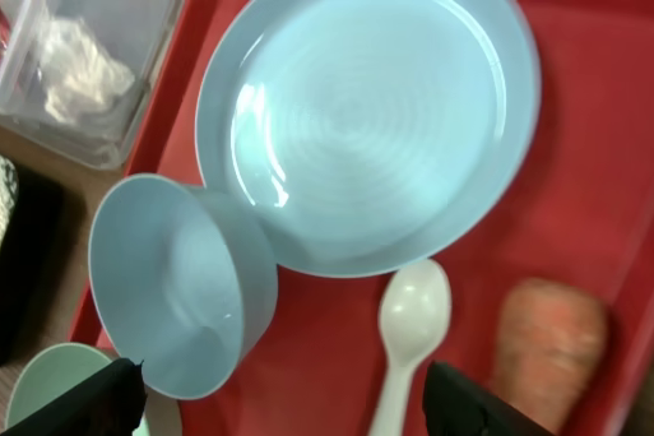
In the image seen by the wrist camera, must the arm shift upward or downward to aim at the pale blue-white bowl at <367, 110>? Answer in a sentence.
It's up.

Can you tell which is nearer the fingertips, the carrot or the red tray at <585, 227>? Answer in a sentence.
It's the carrot.

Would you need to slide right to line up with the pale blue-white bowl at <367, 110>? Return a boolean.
True

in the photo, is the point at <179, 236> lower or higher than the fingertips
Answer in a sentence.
In the photo, the point at <179, 236> appears higher than the fingertips.

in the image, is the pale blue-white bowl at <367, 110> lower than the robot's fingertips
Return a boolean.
False.

